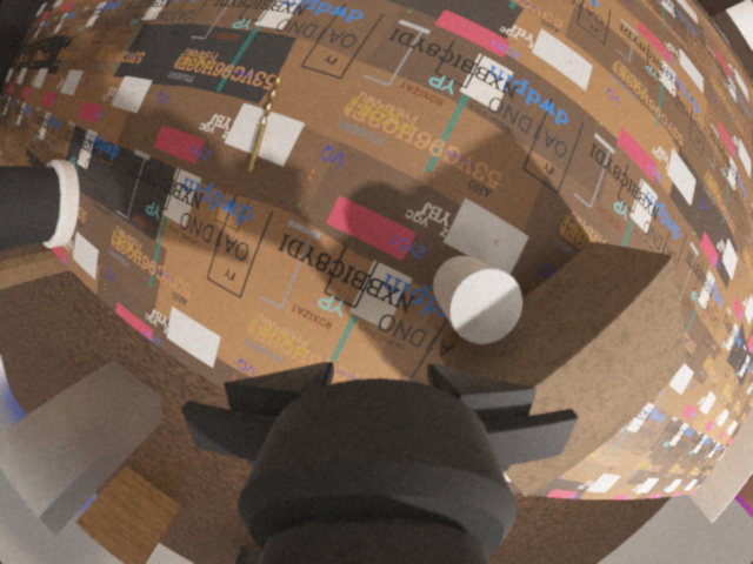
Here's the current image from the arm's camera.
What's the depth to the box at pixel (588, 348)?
0.100 metres

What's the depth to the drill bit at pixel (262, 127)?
0.151 metres

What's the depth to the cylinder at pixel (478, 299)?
0.123 metres

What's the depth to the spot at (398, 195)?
0.161 metres

